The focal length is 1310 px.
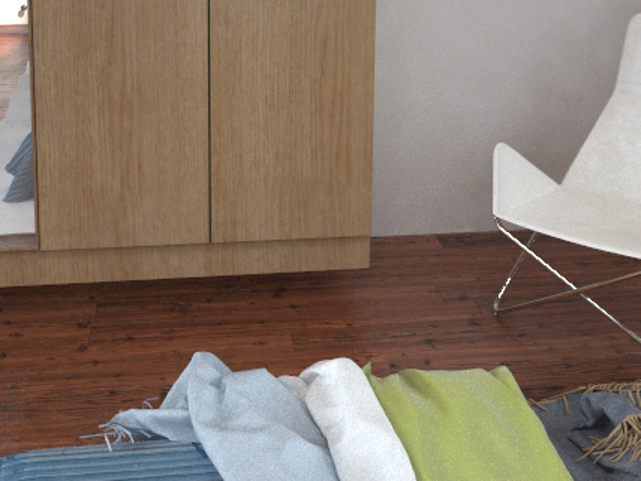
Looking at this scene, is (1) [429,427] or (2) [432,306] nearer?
(1) [429,427]

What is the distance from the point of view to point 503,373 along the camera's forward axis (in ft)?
8.28

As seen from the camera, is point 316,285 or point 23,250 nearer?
point 23,250

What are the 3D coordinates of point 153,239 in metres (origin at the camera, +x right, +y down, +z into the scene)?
(-0.44, -0.01, 3.58)

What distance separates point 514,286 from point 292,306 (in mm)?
664

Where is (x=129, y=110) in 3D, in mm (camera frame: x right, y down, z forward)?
(-494, -342, 3444)

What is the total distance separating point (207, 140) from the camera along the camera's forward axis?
3.50 meters

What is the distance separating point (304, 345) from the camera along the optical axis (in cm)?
354

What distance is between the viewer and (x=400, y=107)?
416cm

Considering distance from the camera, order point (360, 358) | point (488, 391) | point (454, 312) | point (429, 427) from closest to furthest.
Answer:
point (429, 427)
point (488, 391)
point (360, 358)
point (454, 312)

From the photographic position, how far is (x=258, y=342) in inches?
140

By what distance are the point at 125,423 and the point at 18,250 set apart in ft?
3.93

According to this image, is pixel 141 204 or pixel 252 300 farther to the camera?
pixel 252 300

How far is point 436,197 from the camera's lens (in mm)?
4278

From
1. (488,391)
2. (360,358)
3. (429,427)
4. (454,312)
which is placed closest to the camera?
(429,427)

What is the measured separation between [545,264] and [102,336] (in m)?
1.19

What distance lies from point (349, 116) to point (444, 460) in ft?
4.86

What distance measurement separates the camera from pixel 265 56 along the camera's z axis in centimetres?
344

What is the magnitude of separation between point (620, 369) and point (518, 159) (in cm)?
65

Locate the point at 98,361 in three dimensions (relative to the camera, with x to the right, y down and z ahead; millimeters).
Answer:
(-556, 296, 3455)

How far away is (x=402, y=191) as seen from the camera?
426 cm

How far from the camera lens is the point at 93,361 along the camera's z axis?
346 centimetres

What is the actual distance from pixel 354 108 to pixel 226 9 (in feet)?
1.43
